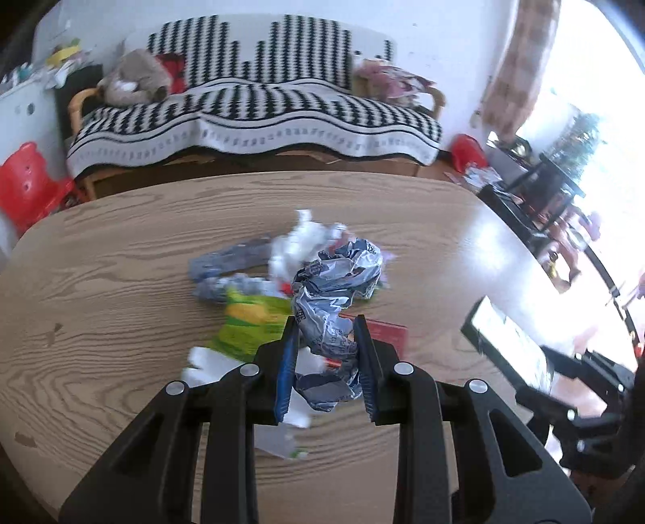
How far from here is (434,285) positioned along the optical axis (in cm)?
31.3

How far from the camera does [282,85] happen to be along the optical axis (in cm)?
101.8

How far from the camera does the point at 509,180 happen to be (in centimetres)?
192.6

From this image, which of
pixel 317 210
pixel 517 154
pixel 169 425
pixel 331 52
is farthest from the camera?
pixel 517 154

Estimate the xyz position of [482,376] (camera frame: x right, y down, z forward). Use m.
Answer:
(0.190, 0.137, 0.228)

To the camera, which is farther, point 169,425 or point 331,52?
point 331,52

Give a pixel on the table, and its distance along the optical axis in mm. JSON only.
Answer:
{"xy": [121, 282], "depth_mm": 229}

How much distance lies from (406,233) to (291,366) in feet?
1.099

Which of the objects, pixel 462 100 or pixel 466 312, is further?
pixel 462 100

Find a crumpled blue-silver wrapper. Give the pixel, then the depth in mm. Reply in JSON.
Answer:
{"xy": [335, 290], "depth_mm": 116}

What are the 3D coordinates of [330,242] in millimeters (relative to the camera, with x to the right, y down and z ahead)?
(8, -23, 298)

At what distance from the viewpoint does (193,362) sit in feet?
0.554

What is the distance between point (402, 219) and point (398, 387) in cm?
37.0

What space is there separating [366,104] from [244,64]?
678mm

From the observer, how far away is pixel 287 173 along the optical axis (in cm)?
44.2

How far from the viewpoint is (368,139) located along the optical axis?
88.7cm

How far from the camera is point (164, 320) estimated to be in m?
0.215

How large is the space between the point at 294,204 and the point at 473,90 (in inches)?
89.80

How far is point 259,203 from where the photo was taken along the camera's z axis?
0.367m
